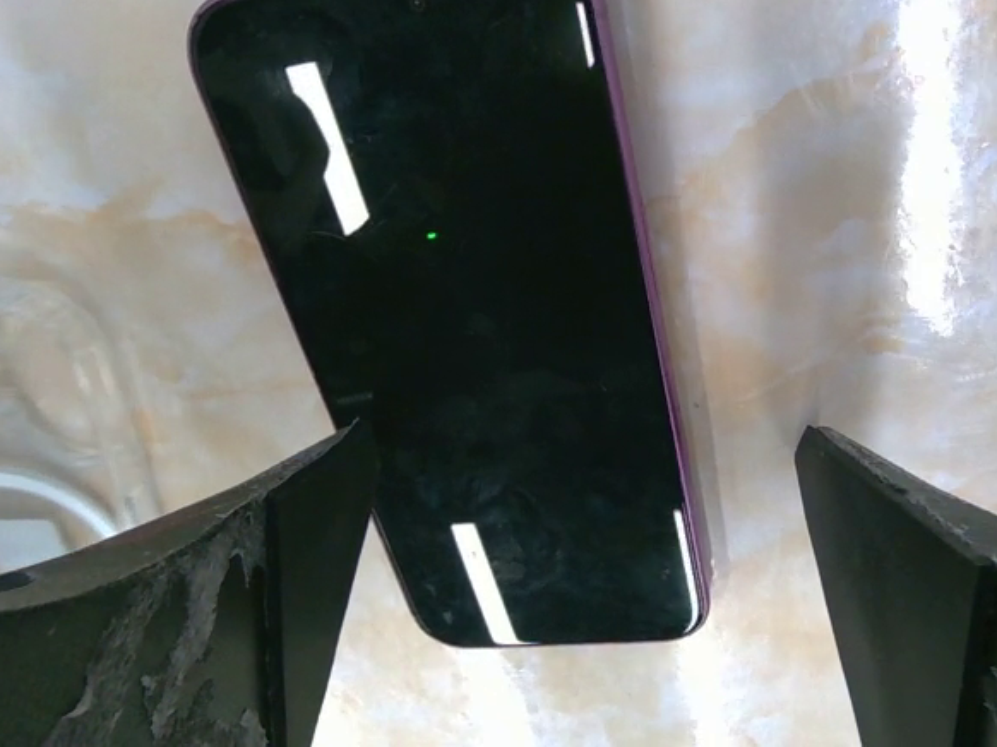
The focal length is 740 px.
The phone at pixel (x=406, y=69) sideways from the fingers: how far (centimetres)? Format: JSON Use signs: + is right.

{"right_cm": -2.9}

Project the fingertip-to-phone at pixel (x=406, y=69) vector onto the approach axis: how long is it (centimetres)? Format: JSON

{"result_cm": 3.1}

